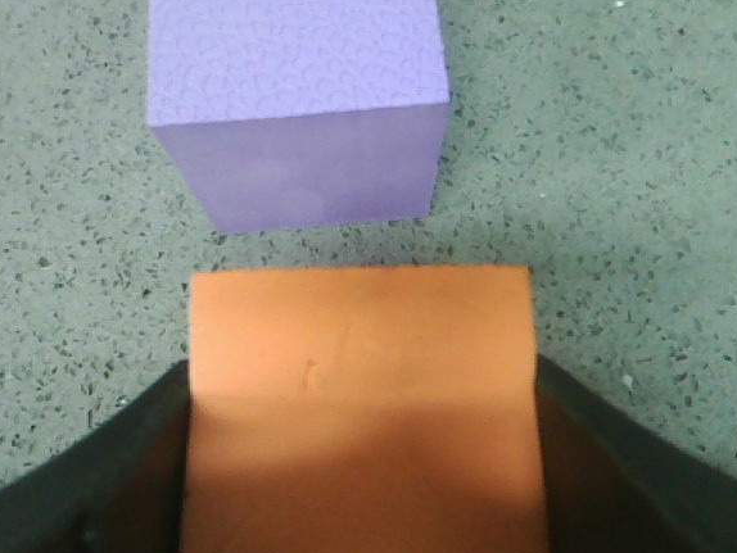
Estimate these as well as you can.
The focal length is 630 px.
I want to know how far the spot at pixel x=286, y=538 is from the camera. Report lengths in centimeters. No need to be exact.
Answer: 10 cm
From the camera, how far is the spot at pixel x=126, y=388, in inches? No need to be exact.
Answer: 7 in
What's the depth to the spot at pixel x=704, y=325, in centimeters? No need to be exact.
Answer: 17 cm
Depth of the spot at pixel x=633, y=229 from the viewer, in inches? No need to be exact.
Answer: 7 in
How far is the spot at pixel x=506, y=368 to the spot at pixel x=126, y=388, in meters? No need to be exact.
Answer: 0.11 m
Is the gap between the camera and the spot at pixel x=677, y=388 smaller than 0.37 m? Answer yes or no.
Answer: yes
